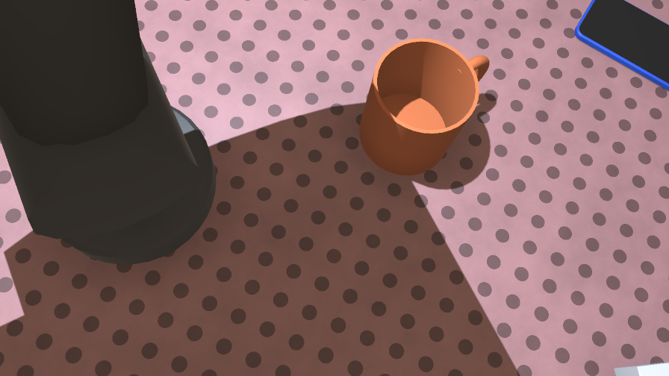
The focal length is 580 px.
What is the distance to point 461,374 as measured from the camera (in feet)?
1.590

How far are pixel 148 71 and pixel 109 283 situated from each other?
195mm

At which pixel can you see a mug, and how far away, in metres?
[420,101], 0.562 metres

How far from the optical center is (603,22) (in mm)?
605

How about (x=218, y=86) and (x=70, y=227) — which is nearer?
(x=70, y=227)

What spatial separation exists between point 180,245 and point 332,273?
13.3 centimetres

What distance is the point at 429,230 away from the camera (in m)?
0.524

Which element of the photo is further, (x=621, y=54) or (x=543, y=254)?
(x=621, y=54)

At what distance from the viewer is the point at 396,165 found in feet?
1.710

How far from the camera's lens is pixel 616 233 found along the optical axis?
53.7cm

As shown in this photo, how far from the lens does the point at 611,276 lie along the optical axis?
523 millimetres

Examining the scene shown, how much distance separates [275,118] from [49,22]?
314mm

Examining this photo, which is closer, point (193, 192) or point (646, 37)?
point (193, 192)

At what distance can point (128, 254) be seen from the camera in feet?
1.520

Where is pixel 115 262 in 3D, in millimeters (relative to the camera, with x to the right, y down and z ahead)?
(-181, 61, 480)

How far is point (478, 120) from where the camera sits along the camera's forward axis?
0.565 metres

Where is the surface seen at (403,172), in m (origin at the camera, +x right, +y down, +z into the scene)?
(0.063, -0.014, 0.533)

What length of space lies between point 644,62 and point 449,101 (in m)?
0.227
